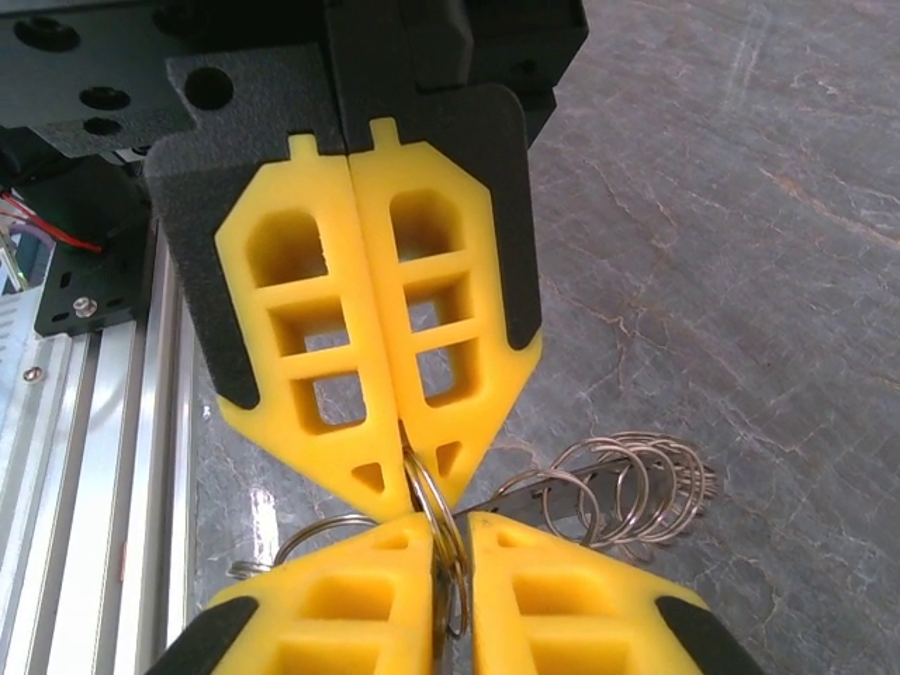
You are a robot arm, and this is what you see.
Input: Relative to the hand, does the flat metal strip at pixel (x=550, y=494) fall on the left or right? Format: JSON
Output: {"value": "right"}
Input: how far forward must the claw go to be level with the flat metal strip at pixel (x=550, y=494)
In cm, please. Format: JSON
Output: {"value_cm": 11.1}
